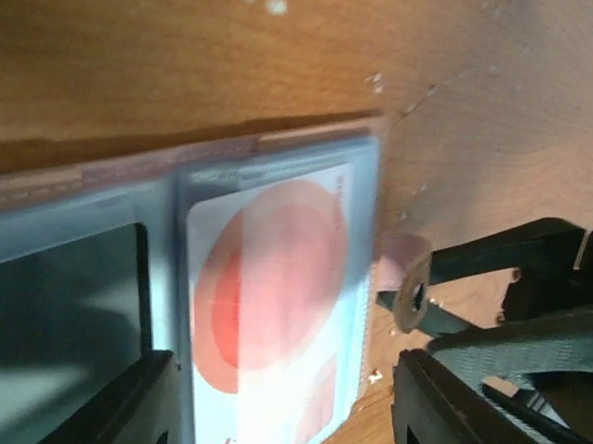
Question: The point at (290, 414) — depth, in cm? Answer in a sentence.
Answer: The distance between the lens and the point at (290, 414) is 14 cm.

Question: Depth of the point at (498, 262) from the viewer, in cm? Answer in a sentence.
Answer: The point at (498, 262) is at a depth of 18 cm.

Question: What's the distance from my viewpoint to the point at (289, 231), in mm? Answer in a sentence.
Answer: The point at (289, 231) appears at a camera distance of 120 mm.

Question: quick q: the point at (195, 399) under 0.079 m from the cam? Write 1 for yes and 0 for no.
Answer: 0

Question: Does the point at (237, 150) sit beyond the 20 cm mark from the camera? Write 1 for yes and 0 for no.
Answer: 0

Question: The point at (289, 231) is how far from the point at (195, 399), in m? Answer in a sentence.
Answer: From the point at (195, 399) to the point at (289, 231) it is 0.04 m.

